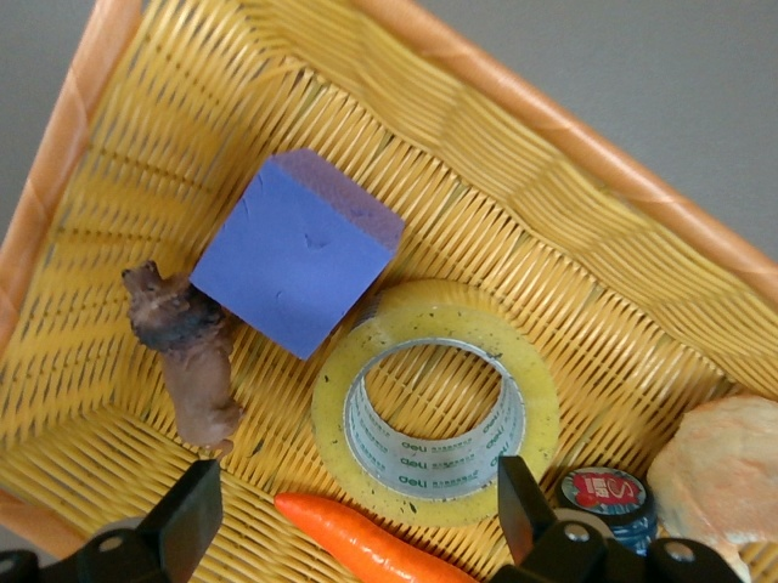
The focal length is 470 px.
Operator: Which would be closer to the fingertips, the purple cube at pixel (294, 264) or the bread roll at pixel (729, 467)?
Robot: the purple cube
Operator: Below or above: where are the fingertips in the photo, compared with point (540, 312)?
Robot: below
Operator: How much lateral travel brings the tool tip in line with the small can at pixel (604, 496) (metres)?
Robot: right: 0.117 m
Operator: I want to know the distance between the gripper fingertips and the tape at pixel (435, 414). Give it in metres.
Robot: 0.097 m
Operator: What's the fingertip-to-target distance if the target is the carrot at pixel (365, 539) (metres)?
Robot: 0.123 m
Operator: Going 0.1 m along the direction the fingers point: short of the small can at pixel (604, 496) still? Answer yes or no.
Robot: no
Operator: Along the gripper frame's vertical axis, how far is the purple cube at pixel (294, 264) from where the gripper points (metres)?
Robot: up: 0.069 m
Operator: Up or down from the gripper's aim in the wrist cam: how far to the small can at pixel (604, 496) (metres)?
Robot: down: 0.049 m
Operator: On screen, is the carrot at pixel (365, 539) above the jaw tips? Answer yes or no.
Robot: no
